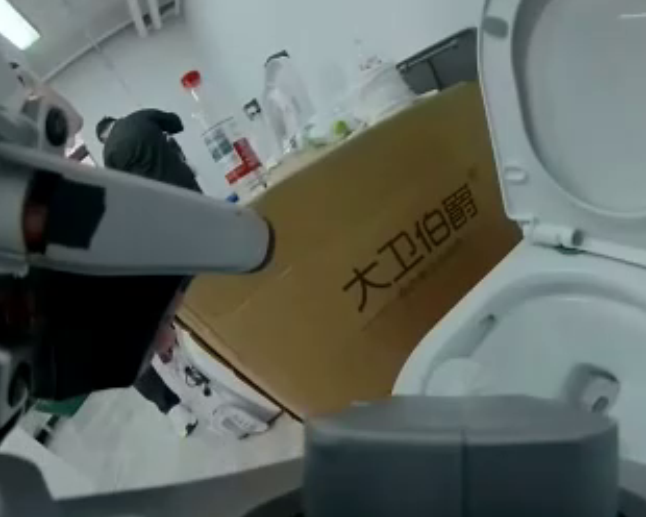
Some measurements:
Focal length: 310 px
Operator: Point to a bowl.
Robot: column 551, row 307
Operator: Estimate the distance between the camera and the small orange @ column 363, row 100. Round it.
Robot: I can't answer that: there isn't a small orange in the photo.
